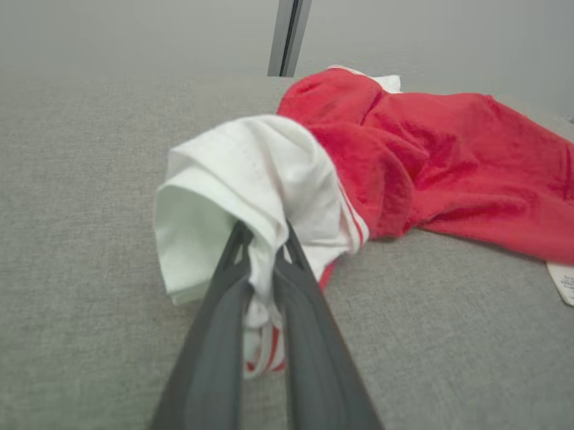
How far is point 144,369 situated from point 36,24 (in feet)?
2.112

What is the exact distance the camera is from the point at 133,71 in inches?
21.74

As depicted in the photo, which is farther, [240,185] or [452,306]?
[452,306]

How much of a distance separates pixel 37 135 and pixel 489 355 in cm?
29.7

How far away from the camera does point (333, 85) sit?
0.725 ft

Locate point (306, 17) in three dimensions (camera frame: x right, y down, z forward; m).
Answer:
(0.040, -0.404, 0.583)

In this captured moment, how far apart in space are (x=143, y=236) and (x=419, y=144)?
193 mm

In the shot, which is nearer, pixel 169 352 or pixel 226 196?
pixel 226 196

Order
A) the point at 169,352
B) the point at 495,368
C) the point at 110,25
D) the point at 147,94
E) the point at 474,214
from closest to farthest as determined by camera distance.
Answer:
the point at 169,352
the point at 495,368
the point at 474,214
the point at 147,94
the point at 110,25

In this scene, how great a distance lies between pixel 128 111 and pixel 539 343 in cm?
30.7

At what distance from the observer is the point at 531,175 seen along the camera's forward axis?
0.809 feet

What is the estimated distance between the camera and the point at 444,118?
0.753ft

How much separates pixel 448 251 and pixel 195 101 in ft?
0.757

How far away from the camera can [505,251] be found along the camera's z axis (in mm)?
195

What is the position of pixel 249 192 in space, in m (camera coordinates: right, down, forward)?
(-0.011, -0.007, 0.084)

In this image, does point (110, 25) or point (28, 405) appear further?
point (110, 25)

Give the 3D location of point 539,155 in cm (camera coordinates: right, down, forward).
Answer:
(21.1, -5.0, 24.8)

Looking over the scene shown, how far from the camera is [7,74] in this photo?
24.5cm

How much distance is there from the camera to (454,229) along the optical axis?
0.195 m

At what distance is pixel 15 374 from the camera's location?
0.322ft

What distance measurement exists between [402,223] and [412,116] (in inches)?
3.68

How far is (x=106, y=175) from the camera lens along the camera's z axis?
16.9 centimetres

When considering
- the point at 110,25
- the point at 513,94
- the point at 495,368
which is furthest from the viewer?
the point at 513,94
